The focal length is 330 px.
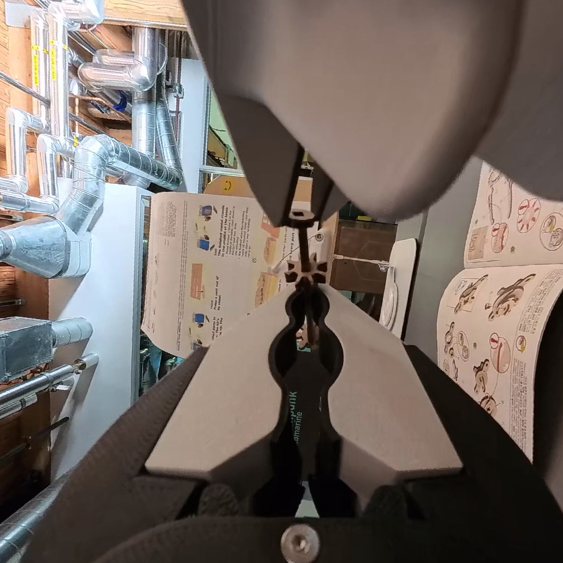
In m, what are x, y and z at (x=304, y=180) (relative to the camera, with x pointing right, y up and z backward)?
(0.037, 0.138, -0.484)

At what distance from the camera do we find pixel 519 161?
4.9 cm

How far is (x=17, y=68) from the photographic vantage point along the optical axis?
3029 mm

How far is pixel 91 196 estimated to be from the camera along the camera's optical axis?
2.83 metres

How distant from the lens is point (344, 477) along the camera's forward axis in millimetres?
67

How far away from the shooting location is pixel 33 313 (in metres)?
3.22

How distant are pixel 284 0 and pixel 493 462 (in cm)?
8.2

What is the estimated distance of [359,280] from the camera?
285.1 centimetres

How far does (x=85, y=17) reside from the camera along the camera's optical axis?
265.9 centimetres

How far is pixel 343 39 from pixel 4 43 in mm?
4031

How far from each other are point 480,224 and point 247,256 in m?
0.34

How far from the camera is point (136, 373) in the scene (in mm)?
3137

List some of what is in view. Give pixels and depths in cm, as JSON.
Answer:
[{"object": "small wooden toothed wheel", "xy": [306, 271], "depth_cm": 11.9}, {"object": "open instruction booklet", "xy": [515, 325], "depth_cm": 17.9}, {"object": "thin dark wooden shaft", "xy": [303, 241], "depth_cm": 11.2}]

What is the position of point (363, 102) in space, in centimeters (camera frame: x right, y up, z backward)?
(0.9, 1.9, -3.7)
